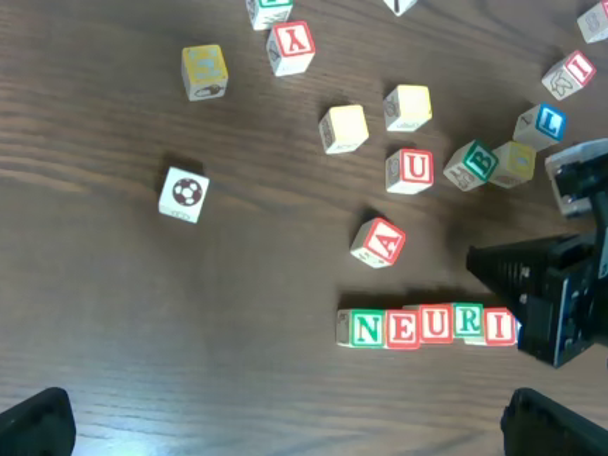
The gripper must shift which way to line up with the red-faced cube at 411,162, left or right?
right
The gripper must shift which way to line up with the green-faced cube at 361,323, left or right?
right
The gripper must shift which way to line up with the yellow-faced cube at 342,125, left or right?
right
How far should the end effector advance along its axis to be level with the yellow-faced cube at 342,125 (centimeters)? Round it. Spell it out.
thirty-two centimetres
How far forward along the gripper's axis does the red-faced cube at 411,162 sit relative to the gripper's fingertips (centimeters)? Round it. Spell it out.
thirty-one centimetres
